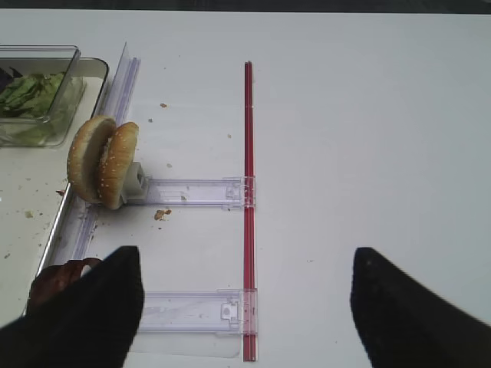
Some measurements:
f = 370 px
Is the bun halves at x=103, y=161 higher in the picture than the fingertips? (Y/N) Y
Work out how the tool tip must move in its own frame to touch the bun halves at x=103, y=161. 5.2 inches left, 1.7 inches down, 8.9 inches forward
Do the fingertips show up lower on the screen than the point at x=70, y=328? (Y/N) N
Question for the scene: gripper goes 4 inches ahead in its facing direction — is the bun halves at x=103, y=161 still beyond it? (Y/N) Y
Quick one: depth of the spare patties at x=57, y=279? 11.4 inches
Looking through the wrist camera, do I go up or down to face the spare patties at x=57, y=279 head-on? down
